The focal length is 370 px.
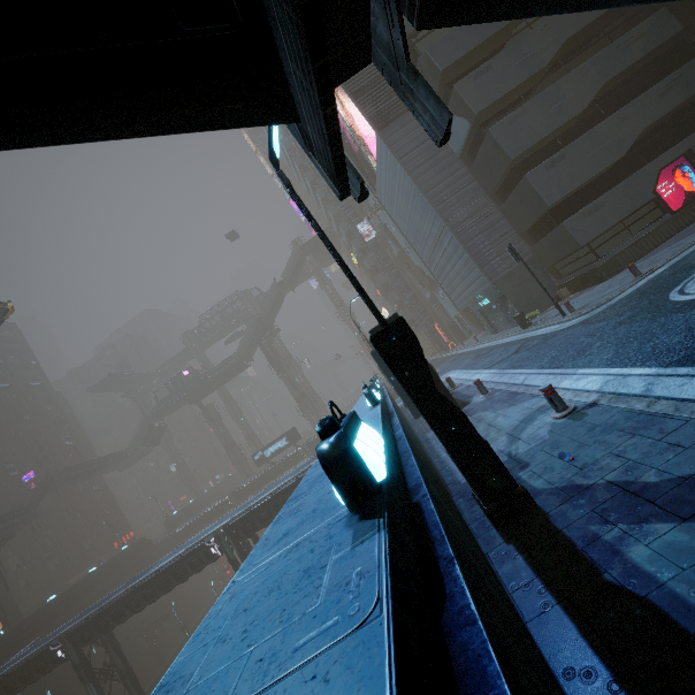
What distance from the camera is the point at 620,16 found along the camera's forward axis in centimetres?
1957

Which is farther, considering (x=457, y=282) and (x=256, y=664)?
(x=457, y=282)

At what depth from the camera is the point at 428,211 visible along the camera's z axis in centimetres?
2371

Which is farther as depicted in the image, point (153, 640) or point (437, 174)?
point (153, 640)

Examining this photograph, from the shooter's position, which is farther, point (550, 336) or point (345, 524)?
point (550, 336)

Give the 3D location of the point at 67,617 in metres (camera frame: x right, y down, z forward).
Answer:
(-29.61, 28.48, 39.17)

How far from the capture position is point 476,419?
10.1 metres

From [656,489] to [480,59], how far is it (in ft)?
79.1

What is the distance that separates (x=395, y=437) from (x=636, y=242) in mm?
18902

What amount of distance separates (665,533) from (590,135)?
21.2 meters

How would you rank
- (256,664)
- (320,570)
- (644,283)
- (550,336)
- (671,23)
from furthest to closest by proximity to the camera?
(671,23) > (550,336) > (644,283) > (320,570) > (256,664)

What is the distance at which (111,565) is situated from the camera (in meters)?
47.4

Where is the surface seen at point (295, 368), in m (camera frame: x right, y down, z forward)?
(-10.92, 4.35, 77.07)

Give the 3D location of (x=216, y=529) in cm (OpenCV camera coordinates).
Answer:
(-864, 1205, 2451)

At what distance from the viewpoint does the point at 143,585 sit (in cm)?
2554

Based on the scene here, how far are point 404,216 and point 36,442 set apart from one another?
67.4m

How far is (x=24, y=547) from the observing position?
49692 mm

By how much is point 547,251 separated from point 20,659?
43.9 m

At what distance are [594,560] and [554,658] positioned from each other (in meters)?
1.01

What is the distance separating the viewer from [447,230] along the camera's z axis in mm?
23014

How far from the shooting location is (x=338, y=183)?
170 inches

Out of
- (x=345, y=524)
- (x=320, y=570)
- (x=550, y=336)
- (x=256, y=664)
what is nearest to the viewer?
(x=256, y=664)

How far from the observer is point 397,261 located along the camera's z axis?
47481 millimetres
